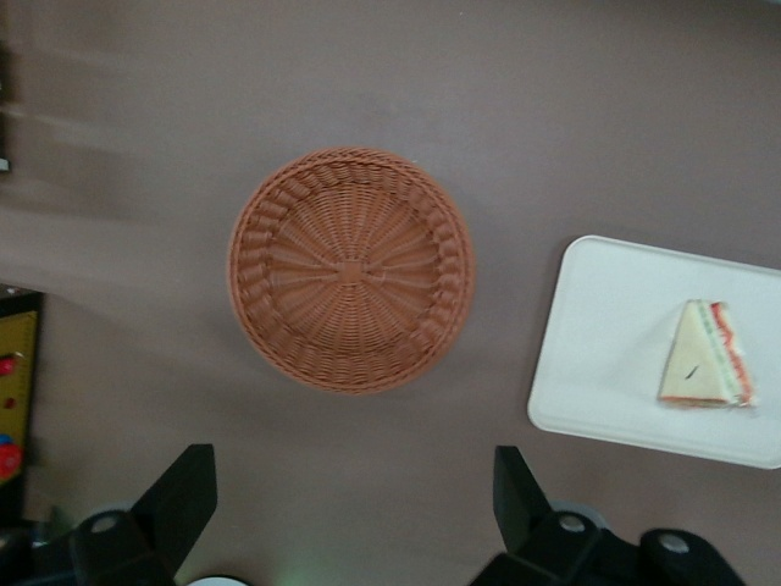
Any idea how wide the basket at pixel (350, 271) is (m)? Probably around 0.290 m.
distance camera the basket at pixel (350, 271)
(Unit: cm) Around 60.3 cm.
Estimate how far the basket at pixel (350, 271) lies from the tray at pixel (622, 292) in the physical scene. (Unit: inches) It comes to 14.0 in.
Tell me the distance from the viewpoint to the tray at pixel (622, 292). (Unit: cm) 61.5 cm from the camera.
